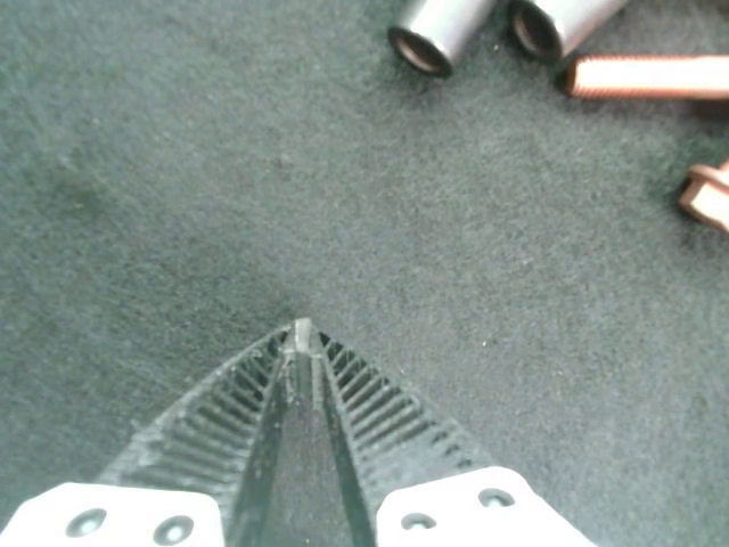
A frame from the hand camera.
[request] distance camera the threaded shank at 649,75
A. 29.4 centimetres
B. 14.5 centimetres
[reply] B.
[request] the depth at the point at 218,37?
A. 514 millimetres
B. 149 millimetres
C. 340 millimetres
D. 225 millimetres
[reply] B.
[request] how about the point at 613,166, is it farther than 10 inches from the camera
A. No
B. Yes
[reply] A.
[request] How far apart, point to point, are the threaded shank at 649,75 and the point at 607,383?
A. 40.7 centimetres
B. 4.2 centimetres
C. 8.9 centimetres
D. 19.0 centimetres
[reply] C.
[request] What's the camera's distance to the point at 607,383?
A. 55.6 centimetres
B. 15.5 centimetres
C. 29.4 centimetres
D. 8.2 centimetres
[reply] B.
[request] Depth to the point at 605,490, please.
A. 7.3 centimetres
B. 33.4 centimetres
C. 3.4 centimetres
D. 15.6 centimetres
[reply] D.
